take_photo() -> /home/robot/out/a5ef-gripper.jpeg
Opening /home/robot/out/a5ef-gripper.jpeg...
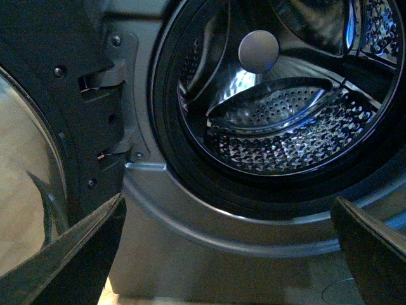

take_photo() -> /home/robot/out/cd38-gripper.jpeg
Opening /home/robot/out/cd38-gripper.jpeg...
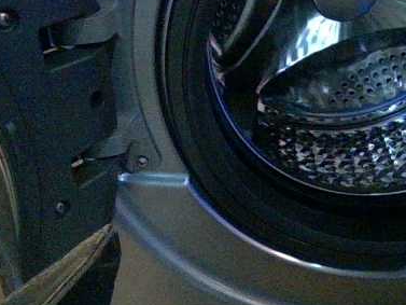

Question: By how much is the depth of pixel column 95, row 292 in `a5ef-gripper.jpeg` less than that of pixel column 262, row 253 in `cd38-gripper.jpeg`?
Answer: 31.5 cm

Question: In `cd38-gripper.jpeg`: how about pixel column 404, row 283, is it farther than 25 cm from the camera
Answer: Yes

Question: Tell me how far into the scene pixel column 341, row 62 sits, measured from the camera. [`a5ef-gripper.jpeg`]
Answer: Around 68.0 cm

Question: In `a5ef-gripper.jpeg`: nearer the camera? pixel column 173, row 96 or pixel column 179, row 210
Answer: Pixel column 173, row 96

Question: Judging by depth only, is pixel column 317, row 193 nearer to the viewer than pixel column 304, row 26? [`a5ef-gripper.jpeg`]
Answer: Yes

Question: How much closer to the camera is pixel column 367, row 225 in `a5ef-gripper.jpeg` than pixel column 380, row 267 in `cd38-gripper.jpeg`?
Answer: 31.6 cm

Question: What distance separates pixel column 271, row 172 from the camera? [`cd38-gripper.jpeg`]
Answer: Around 42.8 cm

